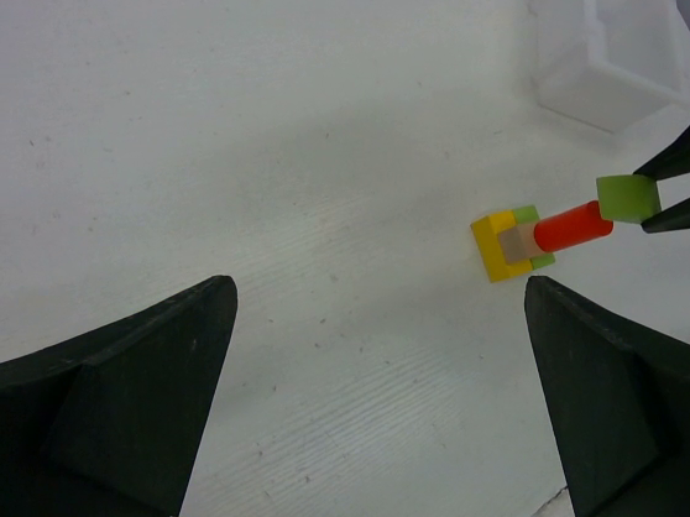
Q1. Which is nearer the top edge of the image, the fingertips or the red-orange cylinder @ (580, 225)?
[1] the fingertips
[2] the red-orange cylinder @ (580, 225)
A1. [2]

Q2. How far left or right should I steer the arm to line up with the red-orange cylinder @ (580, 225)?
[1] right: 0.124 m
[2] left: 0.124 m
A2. [1]

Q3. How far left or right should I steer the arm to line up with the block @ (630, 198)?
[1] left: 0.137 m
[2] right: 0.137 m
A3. [2]

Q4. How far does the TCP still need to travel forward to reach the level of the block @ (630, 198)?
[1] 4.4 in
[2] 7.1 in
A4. [1]

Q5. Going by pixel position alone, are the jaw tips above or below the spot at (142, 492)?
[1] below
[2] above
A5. [2]

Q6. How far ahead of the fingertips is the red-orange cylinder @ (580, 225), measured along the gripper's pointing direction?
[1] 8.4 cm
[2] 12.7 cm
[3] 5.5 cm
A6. [2]

